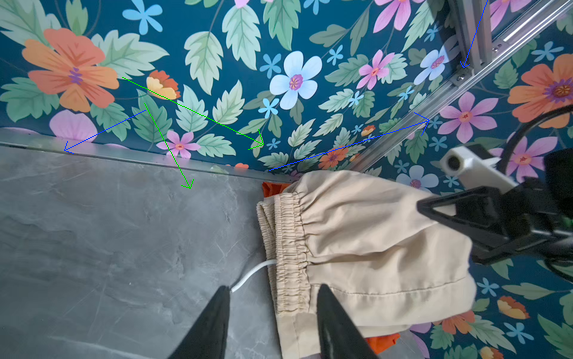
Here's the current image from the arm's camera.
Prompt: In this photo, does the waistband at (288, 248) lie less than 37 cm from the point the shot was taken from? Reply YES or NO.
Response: YES

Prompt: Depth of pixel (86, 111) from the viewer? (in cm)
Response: 24.2 cm

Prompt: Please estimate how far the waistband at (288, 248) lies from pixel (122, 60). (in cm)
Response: 28.1 cm

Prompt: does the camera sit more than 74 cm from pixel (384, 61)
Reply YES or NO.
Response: NO

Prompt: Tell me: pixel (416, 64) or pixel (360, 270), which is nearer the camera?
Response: Pixel (360, 270)

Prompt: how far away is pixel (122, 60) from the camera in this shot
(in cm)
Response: 21.9 cm

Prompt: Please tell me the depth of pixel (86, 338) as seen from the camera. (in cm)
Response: 16.3 cm

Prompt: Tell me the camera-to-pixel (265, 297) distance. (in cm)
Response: 27.6 cm

